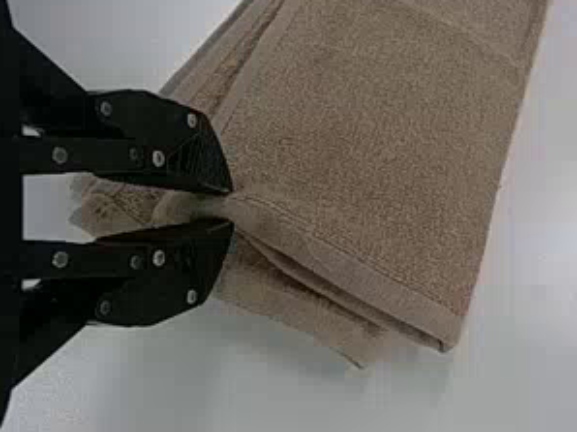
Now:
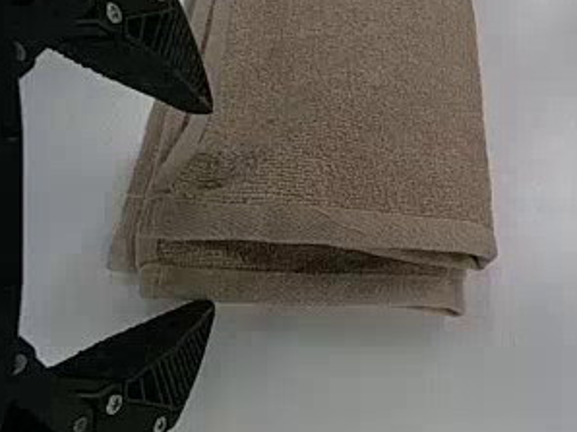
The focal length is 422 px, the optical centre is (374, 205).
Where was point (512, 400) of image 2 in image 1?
out of view
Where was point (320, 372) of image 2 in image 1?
out of view
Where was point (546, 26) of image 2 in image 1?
[574, 162]
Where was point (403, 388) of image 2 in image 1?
out of view
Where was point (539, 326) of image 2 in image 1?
out of view
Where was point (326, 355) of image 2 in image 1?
out of view
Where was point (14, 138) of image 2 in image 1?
on the gripper
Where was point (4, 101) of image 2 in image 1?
on the gripper
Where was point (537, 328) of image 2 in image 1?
out of view
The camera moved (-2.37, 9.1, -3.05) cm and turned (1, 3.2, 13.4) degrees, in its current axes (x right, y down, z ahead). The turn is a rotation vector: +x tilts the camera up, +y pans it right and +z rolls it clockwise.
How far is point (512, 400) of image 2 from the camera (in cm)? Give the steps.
Match in image 1: out of view, so can't triangulate
Depth by eye ≈ 20.7 cm
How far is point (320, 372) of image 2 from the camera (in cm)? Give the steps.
Match in image 1: out of view, so can't triangulate
Depth by eye ≈ 18.8 cm
